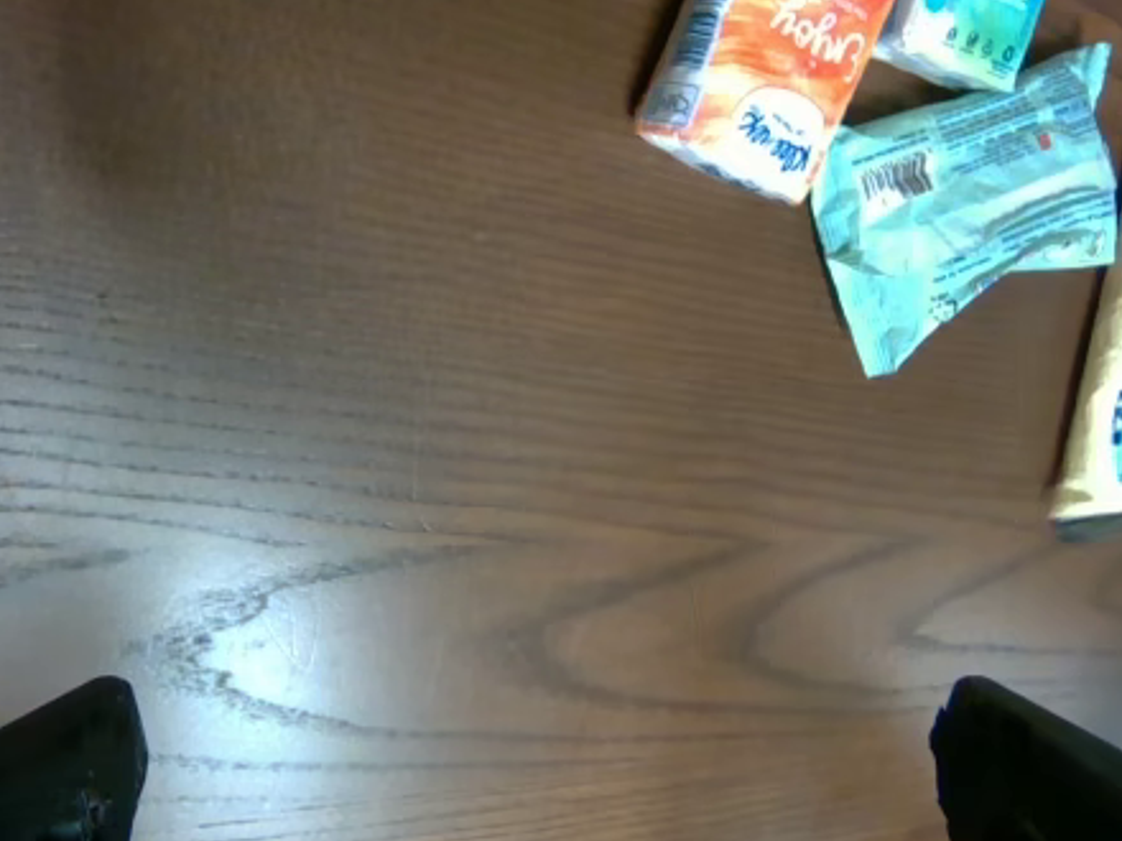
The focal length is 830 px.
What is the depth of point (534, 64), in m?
0.23
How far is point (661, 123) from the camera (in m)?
0.22
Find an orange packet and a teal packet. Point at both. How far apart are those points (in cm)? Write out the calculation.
Orange packet: at (766, 57), depth ≈ 21.9 cm
Teal packet: at (965, 192), depth ≈ 26.4 cm
Offset in the image plane ≈ 8.0 cm
Depth offset = 26.4 - 21.9 = 4.5 cm
Straight-line distance = √(offset in the image plane² + depth offset²) = √(8.0² + 4.5²) = 9.2 cm
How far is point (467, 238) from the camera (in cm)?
23.7
